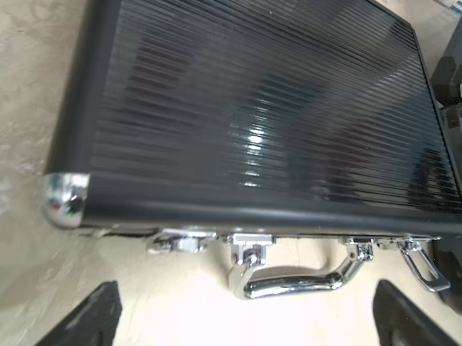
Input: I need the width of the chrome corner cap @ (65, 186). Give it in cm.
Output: Around 1.5cm.
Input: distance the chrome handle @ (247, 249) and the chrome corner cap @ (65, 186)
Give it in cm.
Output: Around 9.7cm.
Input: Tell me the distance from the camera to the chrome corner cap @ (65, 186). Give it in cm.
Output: Around 10.1cm.
